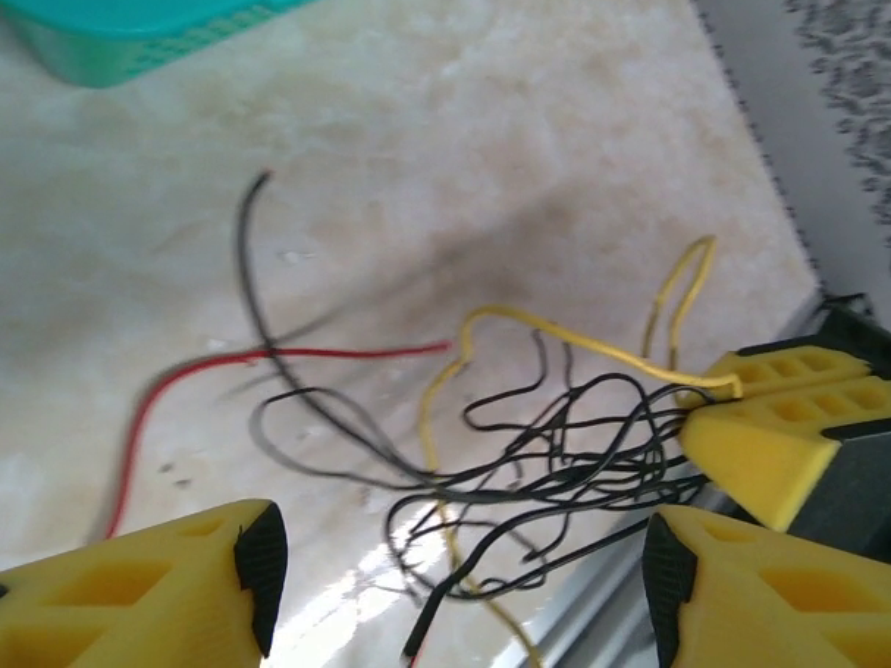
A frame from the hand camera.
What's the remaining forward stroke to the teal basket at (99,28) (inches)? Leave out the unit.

3.2

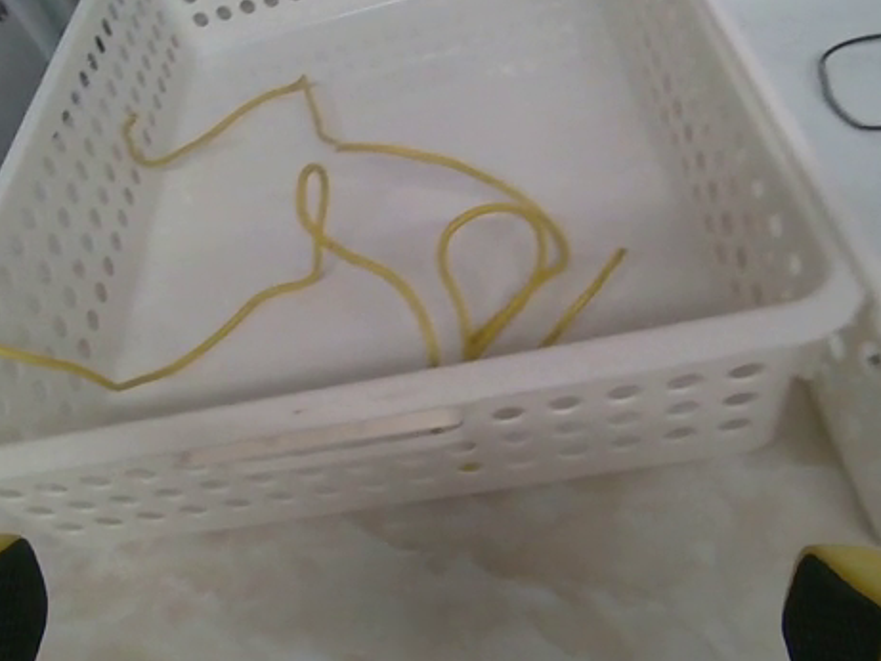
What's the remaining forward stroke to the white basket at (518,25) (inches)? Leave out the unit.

13.4

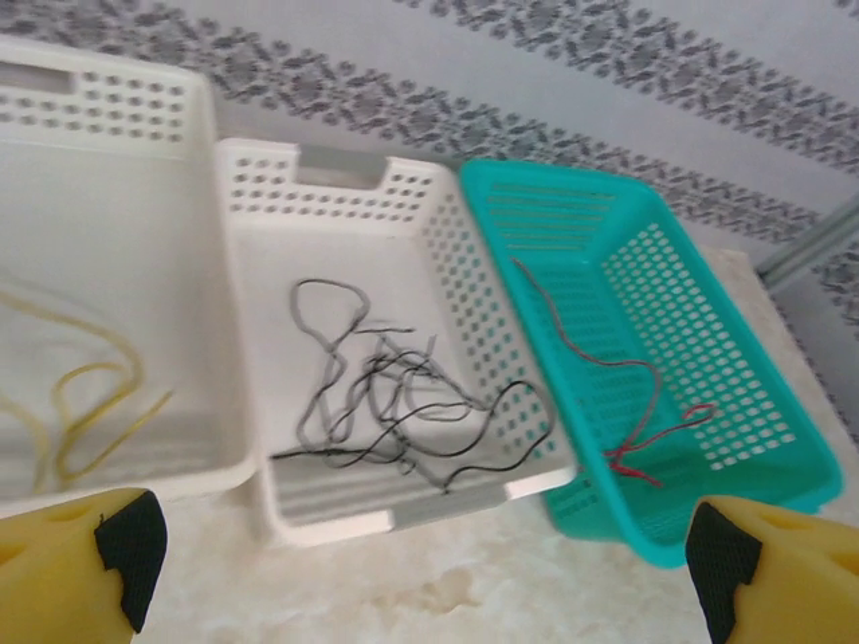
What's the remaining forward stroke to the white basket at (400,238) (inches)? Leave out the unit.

17.3

